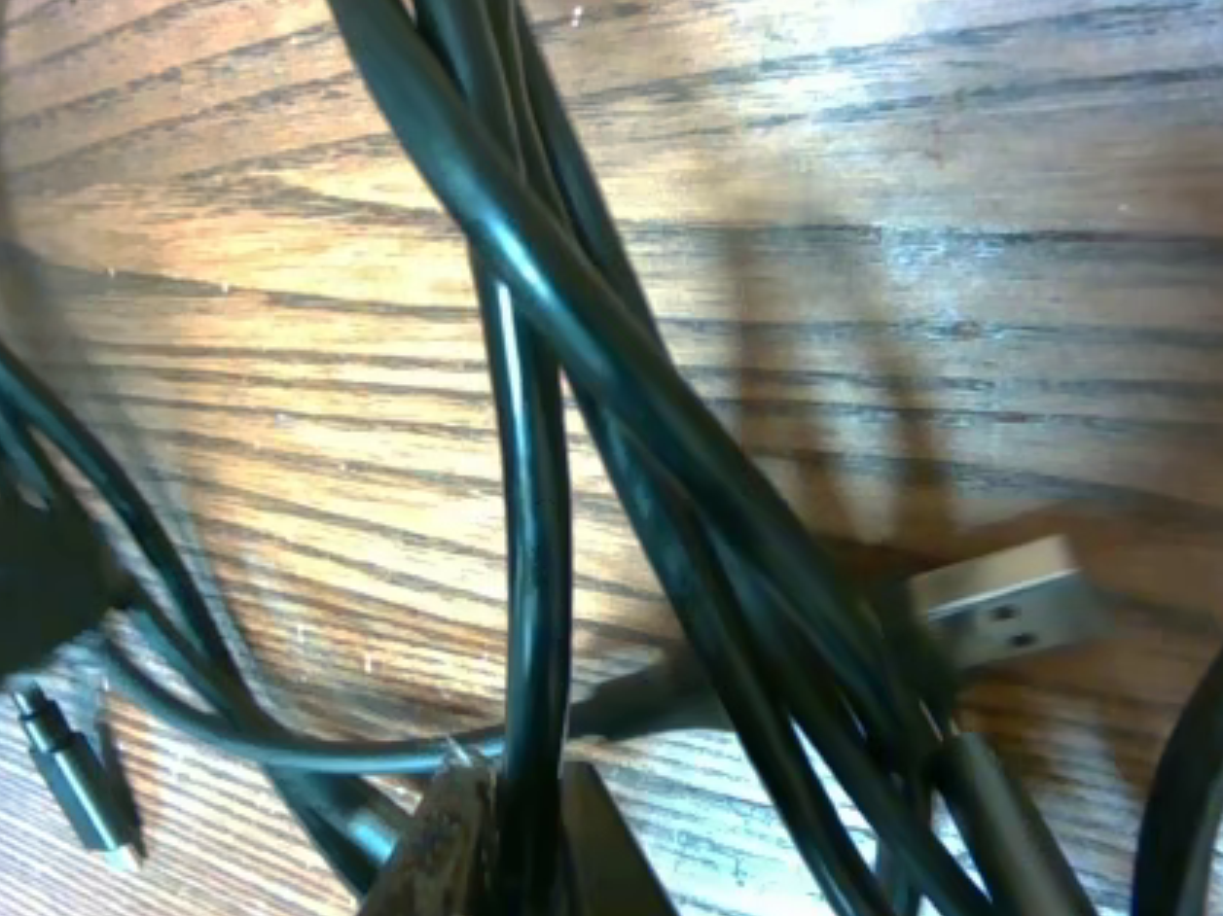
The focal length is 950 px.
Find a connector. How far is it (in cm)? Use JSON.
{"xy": [1005, 608], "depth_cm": 8.8}
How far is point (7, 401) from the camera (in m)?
0.16
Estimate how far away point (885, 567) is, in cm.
9.5
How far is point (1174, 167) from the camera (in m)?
0.08
